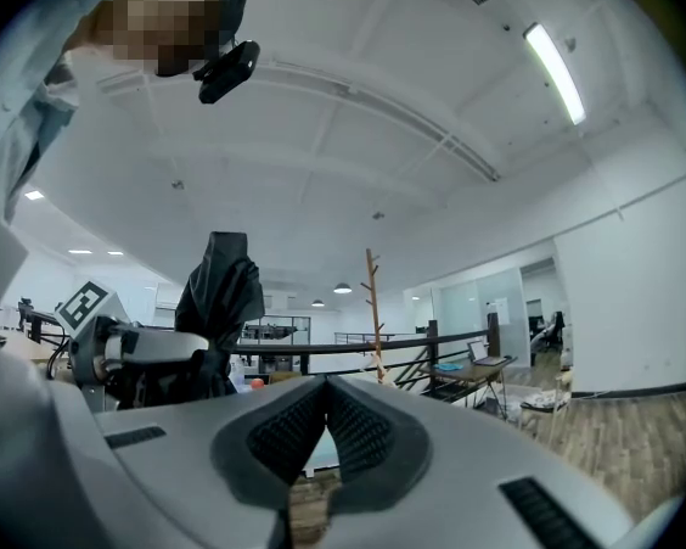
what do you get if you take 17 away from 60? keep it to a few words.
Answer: it's 43
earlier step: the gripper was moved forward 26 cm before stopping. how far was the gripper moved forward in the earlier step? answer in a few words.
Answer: 26 cm
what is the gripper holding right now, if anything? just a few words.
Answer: nothing, it's empty
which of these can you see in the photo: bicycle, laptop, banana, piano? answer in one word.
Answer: laptop
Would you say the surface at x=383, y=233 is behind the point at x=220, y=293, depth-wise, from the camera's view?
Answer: yes
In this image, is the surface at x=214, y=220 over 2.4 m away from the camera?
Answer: yes
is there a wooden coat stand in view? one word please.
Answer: yes
